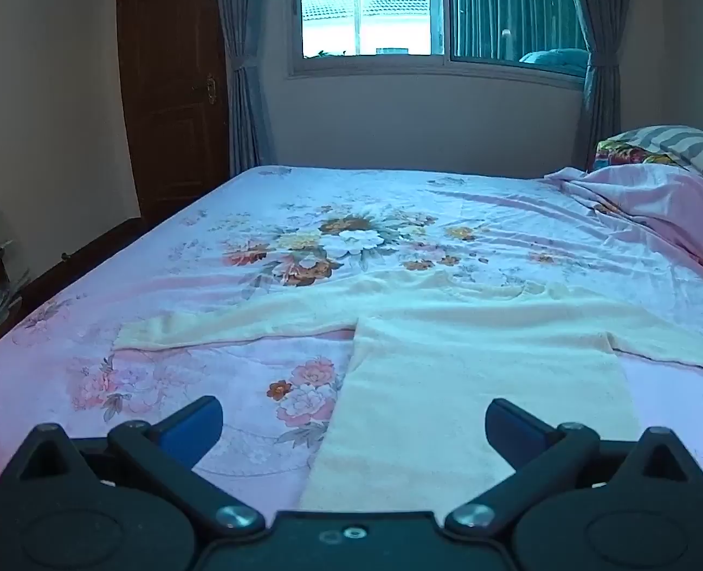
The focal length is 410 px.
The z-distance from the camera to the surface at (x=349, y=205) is 108.9 cm.
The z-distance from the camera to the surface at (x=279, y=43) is 193.8 cm.
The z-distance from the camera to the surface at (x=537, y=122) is 182.2 cm.
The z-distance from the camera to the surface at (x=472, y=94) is 185.3 cm.
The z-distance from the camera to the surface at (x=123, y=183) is 250.9 cm.
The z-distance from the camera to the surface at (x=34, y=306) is 170.2 cm.
